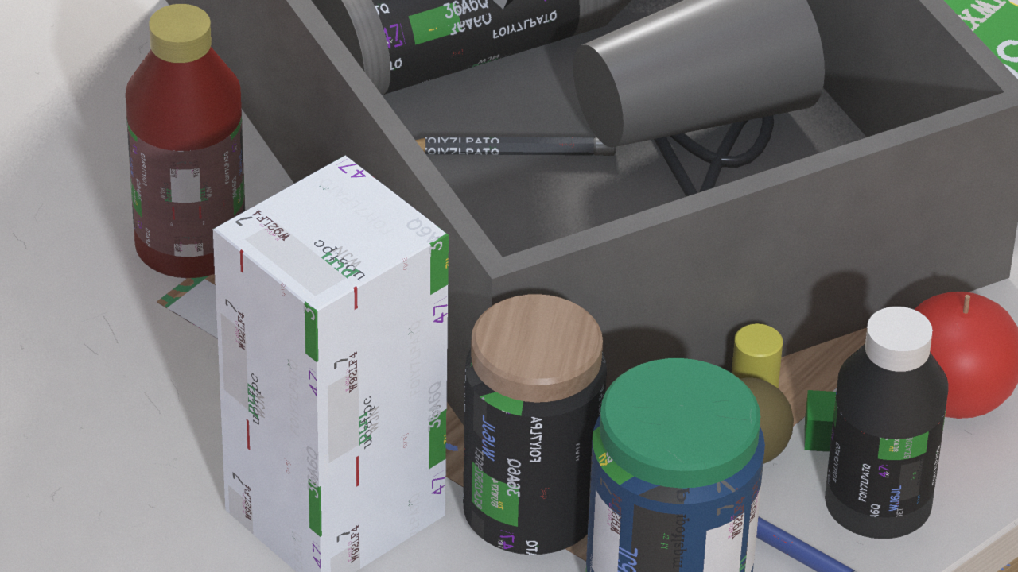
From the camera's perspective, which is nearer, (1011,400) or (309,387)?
(309,387)

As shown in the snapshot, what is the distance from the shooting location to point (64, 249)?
195.1cm

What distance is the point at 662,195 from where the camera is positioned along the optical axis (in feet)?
6.513

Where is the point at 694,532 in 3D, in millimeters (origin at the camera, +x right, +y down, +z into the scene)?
(84, 111, 1708)

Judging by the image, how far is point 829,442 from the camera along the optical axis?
1.851 meters

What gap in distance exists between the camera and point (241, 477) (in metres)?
1.787

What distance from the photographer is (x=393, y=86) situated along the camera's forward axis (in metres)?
2.016

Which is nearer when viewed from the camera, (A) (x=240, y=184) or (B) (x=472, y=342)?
(B) (x=472, y=342)

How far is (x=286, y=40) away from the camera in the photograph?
1930mm

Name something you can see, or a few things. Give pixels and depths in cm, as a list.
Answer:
- cup (700, 68): 195.9 cm
- bottle (183, 144): 187.5 cm

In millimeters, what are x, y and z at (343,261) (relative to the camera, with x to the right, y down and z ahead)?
(-73, -11, 1678)

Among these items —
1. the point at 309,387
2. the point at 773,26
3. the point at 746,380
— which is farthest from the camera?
the point at 773,26

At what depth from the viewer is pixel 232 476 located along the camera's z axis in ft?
5.884

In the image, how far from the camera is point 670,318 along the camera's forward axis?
1.842 metres

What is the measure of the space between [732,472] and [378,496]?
0.177 metres

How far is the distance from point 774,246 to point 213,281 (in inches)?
11.58

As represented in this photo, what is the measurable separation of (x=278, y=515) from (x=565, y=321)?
0.538ft

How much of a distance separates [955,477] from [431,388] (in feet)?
0.896
